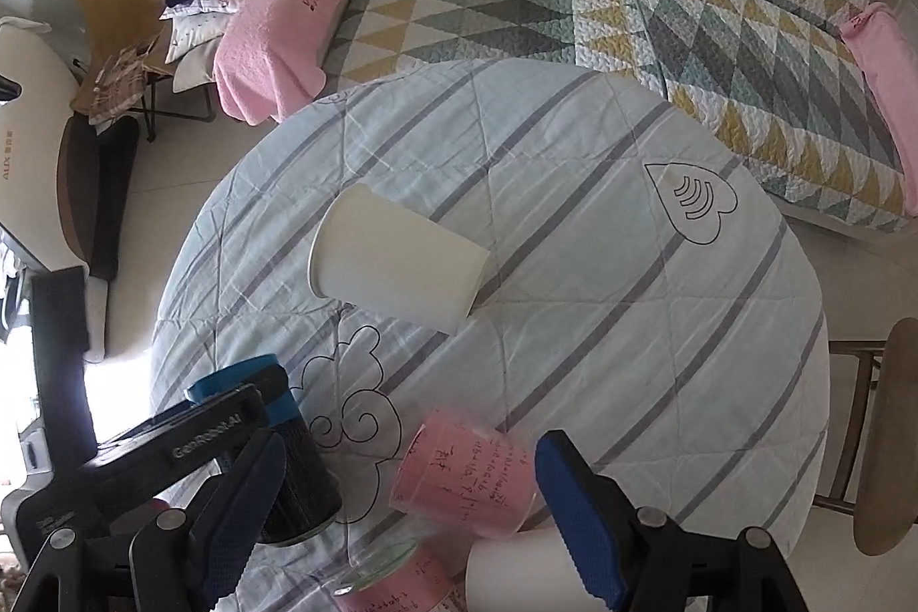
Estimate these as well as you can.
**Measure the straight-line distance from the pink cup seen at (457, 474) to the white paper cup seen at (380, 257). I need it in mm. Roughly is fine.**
That's roughly 115mm.

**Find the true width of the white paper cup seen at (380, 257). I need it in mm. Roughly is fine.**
I'd estimate 58mm.

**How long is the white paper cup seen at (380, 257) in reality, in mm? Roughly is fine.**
It comes to about 89mm.

